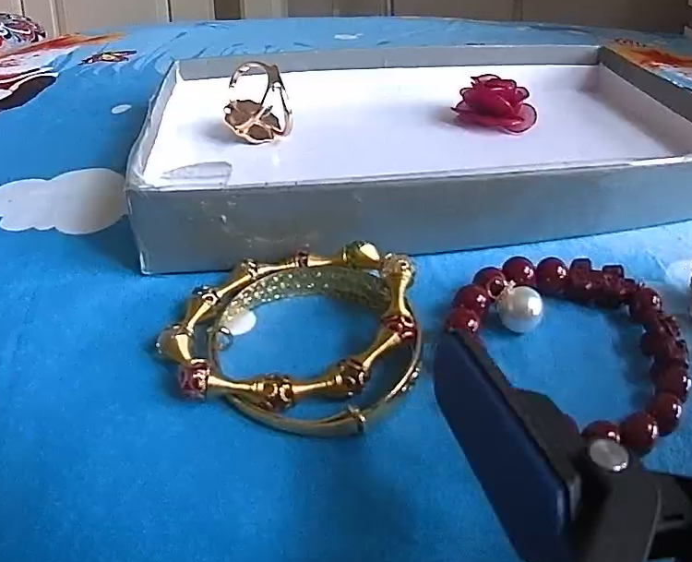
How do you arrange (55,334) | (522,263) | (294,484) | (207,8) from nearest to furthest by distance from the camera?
(294,484) → (55,334) → (522,263) → (207,8)

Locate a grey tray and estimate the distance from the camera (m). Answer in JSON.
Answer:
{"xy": [399, 213], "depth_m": 0.190}

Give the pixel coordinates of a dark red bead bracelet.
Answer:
(630, 342)

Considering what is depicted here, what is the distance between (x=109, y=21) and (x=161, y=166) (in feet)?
2.738

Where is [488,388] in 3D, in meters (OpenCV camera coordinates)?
(0.025, 0.019, 0.097)

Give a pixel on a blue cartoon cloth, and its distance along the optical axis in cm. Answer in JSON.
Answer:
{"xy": [77, 315], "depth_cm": 16.9}

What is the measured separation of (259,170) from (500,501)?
0.195 metres

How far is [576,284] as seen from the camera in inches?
7.04

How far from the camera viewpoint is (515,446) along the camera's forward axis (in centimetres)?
8.6

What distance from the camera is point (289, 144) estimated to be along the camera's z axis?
0.273 metres

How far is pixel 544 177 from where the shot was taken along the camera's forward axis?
0.192m

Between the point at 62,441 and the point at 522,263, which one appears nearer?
the point at 62,441

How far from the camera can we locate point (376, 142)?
278 mm

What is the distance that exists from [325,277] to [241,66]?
183mm

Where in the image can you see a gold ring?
(261, 104)

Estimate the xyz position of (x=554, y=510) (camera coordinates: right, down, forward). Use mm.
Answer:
(31, 33, 73)

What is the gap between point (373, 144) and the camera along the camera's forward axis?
275 mm

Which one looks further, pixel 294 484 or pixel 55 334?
pixel 55 334

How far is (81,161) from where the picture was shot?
26.1 centimetres

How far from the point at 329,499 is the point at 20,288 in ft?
0.431

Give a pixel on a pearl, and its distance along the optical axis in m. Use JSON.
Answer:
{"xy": [521, 312], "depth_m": 0.166}

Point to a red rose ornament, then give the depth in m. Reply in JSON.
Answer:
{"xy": [494, 104], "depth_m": 0.286}

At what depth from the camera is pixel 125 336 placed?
0.163 m
